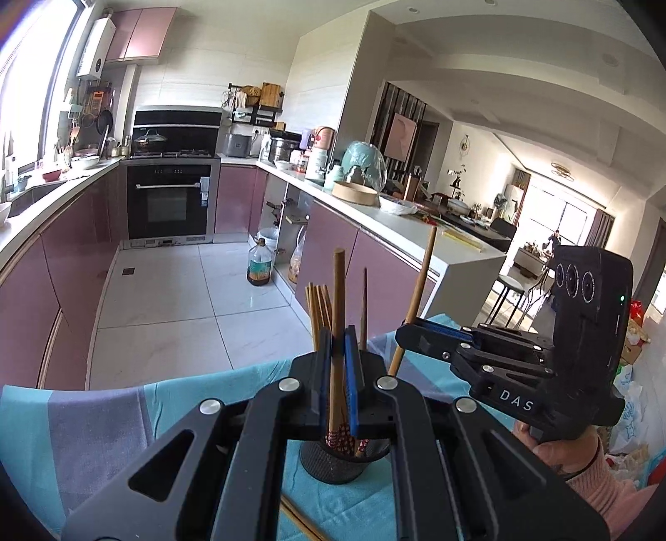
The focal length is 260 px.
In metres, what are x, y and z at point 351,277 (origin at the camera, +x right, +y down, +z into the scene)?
(0.063, 0.037, 1.083)

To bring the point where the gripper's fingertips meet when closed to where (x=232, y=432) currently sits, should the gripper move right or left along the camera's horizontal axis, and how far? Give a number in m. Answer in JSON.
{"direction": "left", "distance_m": 0.032}

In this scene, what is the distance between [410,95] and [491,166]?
288.7 cm

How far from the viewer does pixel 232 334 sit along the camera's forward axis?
1.32m

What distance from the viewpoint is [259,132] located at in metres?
2.35

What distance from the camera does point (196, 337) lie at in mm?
1211

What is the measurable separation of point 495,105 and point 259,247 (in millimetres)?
3421

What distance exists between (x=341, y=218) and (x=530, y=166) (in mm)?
5780

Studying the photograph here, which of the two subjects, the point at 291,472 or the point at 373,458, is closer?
the point at 373,458

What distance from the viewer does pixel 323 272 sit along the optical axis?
1.28 meters

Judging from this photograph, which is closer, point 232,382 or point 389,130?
point 232,382

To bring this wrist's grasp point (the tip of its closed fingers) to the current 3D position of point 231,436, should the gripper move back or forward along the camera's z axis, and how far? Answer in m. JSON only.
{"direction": "back", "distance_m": 0.068}

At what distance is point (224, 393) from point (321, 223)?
3.449 ft

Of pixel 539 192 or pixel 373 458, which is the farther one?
pixel 539 192

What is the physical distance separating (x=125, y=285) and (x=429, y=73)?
3450 millimetres

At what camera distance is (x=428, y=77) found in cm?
220.2

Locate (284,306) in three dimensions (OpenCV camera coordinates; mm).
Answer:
(-343, 252, 1659)

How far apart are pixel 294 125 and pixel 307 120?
252 mm

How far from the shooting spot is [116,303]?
117.4 centimetres

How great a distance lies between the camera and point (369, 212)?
1049 millimetres

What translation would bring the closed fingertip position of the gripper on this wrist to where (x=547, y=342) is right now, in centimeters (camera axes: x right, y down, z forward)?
(16.5, 2.3, 1.2)

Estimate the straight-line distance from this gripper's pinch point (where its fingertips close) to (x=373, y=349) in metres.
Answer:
0.33

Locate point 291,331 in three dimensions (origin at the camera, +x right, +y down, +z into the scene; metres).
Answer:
(-0.260, 0.373, 1.467)

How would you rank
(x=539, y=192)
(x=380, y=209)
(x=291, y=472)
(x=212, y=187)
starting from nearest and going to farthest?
(x=291, y=472) → (x=380, y=209) → (x=212, y=187) → (x=539, y=192)

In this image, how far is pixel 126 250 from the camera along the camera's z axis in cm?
169.5

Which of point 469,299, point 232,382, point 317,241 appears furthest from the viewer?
point 317,241

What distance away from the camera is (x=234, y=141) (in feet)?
6.25
